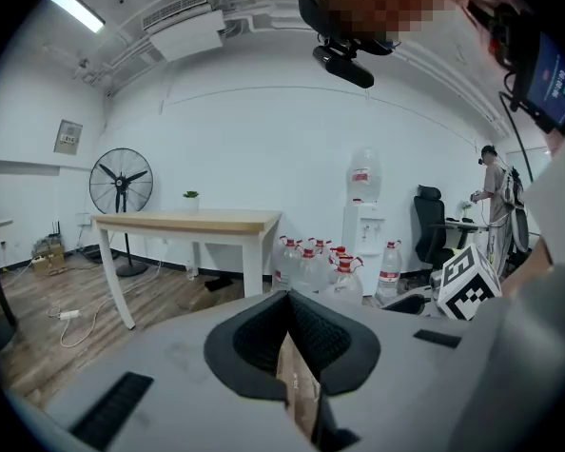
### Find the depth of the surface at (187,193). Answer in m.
1.006 m

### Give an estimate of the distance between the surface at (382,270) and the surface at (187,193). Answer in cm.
184.4 cm

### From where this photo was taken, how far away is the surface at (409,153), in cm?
125.1 cm

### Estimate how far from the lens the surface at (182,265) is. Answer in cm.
152.9 cm

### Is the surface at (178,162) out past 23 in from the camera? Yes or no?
Yes

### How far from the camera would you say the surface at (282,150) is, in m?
1.323 m

